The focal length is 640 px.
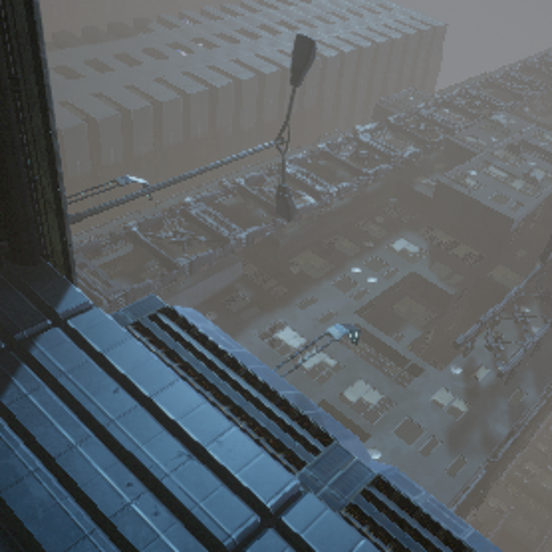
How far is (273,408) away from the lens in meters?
12.5

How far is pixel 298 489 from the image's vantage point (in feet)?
35.0

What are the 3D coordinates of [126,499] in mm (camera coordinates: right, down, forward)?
(-2321, 3535, 10217)

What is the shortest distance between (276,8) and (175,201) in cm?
4423

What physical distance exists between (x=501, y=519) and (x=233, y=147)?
141ft

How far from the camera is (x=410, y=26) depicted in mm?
77805

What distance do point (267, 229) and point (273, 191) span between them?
411cm

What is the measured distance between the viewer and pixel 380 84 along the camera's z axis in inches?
2977

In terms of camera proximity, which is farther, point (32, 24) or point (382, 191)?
point (382, 191)

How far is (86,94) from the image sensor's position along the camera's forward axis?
53114 mm

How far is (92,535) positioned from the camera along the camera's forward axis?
383 inches

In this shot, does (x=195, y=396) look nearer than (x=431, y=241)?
Yes

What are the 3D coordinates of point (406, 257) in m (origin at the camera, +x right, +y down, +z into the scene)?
(8.53, -1.21, 40.46)

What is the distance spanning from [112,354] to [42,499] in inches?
124

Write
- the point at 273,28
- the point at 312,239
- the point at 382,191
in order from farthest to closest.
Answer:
the point at 273,28, the point at 382,191, the point at 312,239

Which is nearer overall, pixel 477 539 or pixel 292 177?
pixel 477 539

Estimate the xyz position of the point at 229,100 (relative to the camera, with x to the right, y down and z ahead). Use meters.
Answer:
(-3.98, -16.00, 58.95)

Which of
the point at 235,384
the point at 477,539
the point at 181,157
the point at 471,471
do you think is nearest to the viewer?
the point at 477,539

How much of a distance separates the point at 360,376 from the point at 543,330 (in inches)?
393

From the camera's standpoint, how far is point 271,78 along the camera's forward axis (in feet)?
202

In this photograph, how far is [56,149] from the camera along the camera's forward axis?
486 inches

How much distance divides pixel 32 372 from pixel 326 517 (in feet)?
19.8

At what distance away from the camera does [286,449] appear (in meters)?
11.8
